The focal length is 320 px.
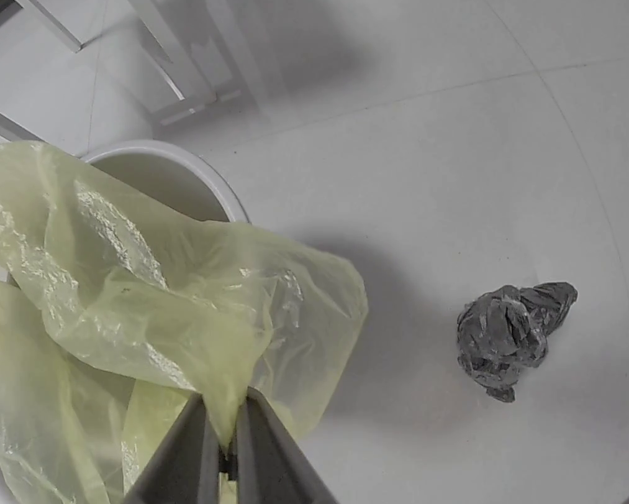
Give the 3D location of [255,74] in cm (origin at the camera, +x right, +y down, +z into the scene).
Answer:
(-8.5, -29.1, 47.7)

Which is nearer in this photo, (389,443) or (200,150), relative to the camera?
(389,443)

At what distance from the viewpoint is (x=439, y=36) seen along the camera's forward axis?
0.454 meters

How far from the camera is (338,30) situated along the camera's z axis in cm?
47.6

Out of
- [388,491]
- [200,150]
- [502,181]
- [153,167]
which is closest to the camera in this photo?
[153,167]

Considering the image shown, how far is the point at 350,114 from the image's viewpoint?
44.4cm

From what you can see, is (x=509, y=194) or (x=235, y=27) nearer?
(x=509, y=194)

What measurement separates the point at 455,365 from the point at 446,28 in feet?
1.619

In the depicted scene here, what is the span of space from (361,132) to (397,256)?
0.574 feet

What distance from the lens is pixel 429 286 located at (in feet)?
1.291

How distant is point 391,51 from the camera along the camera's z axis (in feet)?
1.500

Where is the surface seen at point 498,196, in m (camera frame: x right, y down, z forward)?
(0.240, -0.066, 0.402)

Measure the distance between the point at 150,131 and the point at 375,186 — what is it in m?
0.385

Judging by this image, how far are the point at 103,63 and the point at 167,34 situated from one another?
386 millimetres

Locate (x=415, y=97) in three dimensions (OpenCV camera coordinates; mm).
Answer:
(154, -215, 438)

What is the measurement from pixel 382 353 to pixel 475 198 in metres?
0.222

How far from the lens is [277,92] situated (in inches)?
18.33

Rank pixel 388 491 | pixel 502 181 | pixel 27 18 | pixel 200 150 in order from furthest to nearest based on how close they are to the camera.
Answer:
pixel 27 18
pixel 200 150
pixel 502 181
pixel 388 491

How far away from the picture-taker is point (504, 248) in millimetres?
392

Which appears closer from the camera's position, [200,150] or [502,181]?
[502,181]

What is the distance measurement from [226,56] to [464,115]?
15.71 inches

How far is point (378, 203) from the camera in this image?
417 mm

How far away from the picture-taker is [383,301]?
396mm
